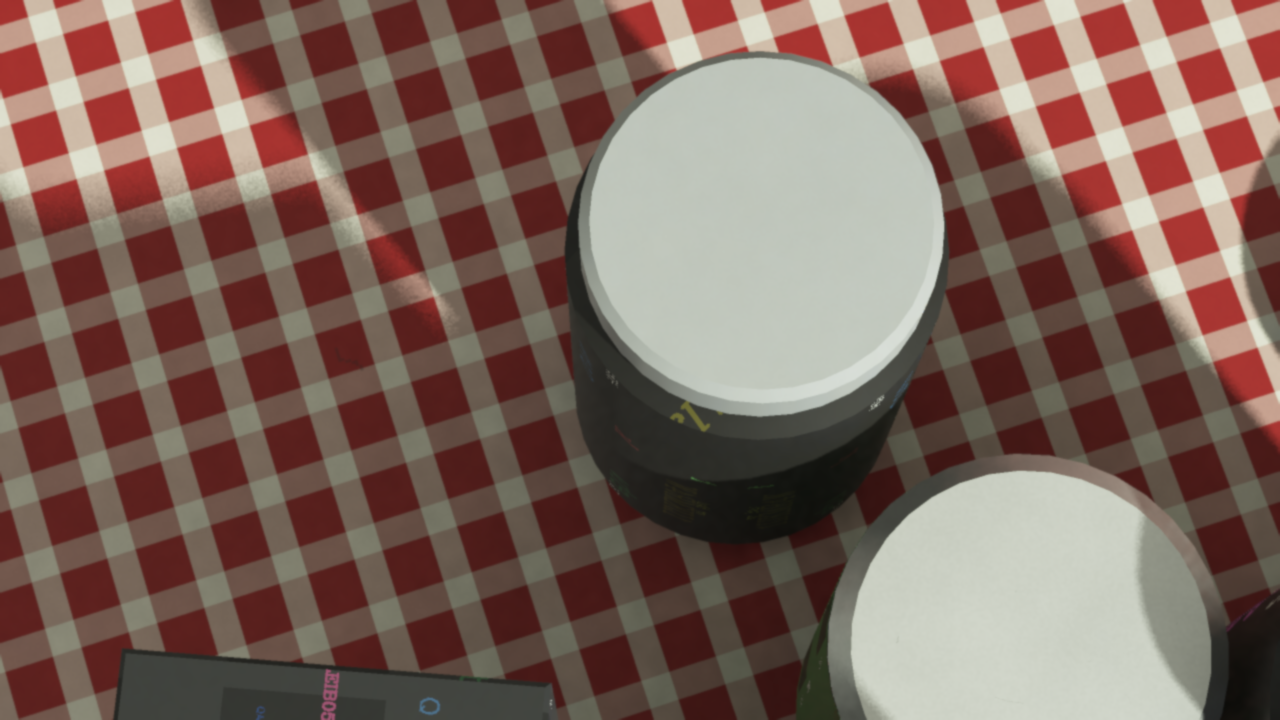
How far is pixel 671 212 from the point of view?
1.721ft

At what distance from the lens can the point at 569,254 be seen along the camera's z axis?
21.36 inches

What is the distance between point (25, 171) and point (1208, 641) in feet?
0.966

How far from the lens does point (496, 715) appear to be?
0.419m

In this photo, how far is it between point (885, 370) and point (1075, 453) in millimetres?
134

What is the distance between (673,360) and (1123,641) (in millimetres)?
99

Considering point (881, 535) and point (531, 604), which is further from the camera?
point (531, 604)

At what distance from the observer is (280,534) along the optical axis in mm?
652

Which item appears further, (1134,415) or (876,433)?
(1134,415)

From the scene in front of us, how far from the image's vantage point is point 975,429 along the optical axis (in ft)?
2.160

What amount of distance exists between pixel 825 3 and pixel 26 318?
197 mm

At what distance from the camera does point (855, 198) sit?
20.68 inches

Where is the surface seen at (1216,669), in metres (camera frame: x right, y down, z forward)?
(0.105, 0.057, 0.537)

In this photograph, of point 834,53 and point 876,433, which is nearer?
point 876,433

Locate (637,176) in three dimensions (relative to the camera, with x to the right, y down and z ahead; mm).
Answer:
(0, -33, 526)

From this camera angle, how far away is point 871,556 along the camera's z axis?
54.1 centimetres

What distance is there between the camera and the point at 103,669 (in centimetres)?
64.5
